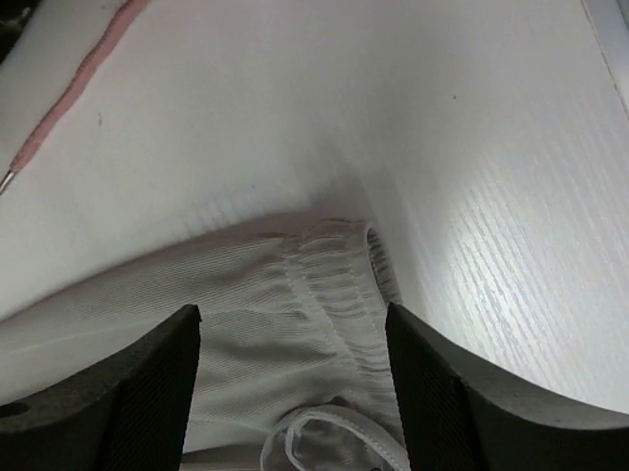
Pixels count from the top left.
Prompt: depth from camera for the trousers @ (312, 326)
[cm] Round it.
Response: 20

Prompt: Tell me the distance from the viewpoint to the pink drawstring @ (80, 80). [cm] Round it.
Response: 20

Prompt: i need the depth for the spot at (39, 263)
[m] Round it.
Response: 0.23

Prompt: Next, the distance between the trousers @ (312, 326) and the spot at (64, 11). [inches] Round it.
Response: 6

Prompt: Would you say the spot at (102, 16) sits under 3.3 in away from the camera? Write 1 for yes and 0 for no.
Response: 0

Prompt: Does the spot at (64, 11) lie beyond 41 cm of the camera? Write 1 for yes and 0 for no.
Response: 0

